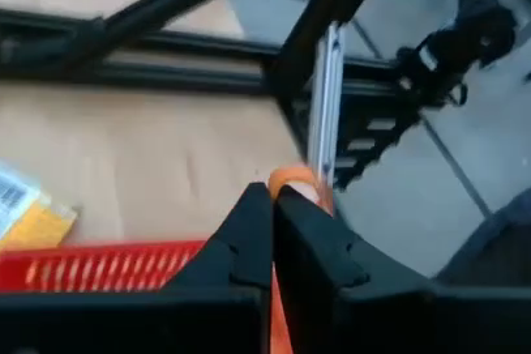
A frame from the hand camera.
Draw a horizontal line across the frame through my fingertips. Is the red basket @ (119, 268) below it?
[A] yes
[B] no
A
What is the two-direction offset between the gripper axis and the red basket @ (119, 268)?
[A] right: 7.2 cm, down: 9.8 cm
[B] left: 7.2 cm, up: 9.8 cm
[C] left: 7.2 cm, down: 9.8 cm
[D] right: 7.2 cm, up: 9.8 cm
C
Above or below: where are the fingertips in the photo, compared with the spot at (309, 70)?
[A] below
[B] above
A
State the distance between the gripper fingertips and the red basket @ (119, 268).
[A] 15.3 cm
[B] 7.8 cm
A
